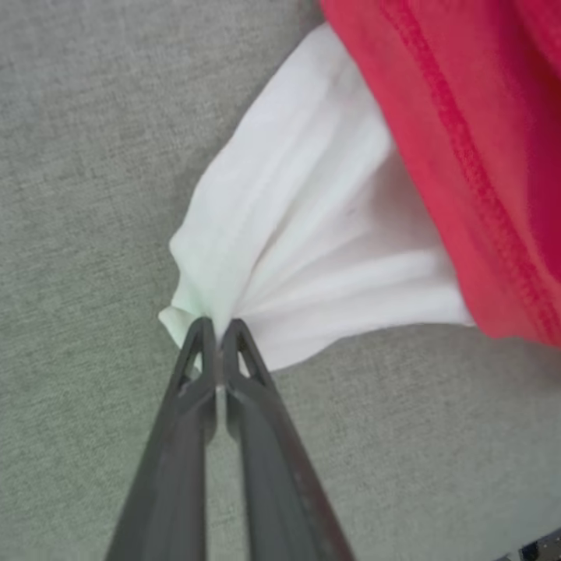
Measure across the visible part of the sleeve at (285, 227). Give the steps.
Real span ~ 7.3 cm
Edges: (179, 278), (406, 170)
Span in pixels = sqrt((406 - 179)**2 + (278 - 170)**2) = 251 px
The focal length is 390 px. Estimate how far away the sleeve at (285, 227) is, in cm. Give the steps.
Distance from the camera = focal length * real span / span in pixels = 390 * 7.3 / 251 = 11.3 cm
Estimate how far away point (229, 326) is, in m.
0.10
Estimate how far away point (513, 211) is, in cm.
10.4
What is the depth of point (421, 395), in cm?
13.7
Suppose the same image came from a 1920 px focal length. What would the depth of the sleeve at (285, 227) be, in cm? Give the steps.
Distance from the camera = focal length * real span / span in pixels = 1920 * 7.3 / 251 = 55.8 cm
